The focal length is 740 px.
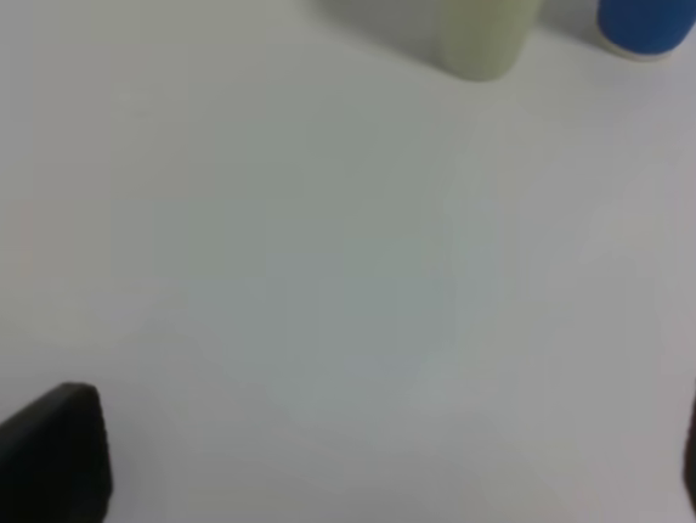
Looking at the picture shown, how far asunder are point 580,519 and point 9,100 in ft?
1.16

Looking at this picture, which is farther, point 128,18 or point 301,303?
point 128,18

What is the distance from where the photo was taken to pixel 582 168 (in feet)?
1.29

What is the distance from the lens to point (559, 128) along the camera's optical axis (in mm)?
411

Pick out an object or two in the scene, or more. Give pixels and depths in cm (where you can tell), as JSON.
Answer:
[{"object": "blue cup", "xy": [660, 10], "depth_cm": 40.3}, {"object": "pale cup", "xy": [490, 22]}]

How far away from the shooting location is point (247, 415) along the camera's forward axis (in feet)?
1.01

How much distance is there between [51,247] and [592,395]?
0.26 meters

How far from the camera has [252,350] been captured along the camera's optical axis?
0.33 metres

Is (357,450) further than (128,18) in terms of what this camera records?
No

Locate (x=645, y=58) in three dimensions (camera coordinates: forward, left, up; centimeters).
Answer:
(43.7, -17.4, 11.9)

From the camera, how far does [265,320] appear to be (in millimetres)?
335

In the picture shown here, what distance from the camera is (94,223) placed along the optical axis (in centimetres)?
36.2

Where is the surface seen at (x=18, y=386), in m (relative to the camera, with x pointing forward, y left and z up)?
(0.312, 0.138, -0.052)

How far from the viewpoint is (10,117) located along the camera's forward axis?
0.40 m

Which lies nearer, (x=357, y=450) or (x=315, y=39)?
(x=357, y=450)

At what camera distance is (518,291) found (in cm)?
34.9

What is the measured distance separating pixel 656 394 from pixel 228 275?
0.20 meters

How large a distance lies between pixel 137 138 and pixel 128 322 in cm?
11.4
